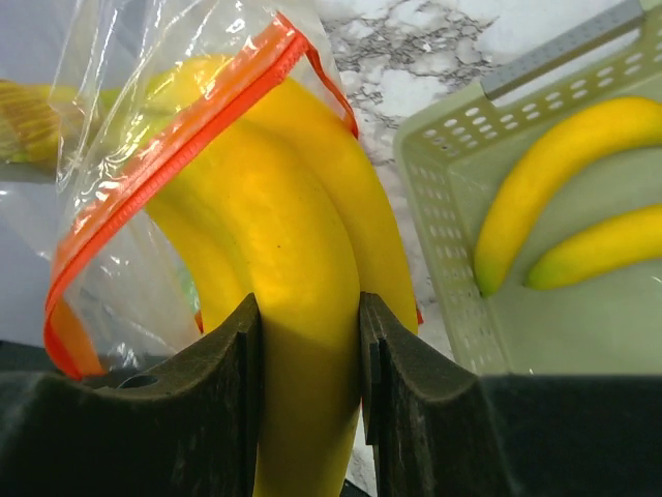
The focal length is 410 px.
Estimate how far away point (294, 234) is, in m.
0.115
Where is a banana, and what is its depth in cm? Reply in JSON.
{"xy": [624, 240], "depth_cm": 23.7}
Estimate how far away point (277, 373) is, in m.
0.115
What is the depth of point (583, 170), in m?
0.276
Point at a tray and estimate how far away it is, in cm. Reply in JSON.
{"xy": [460, 145], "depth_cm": 29.8}
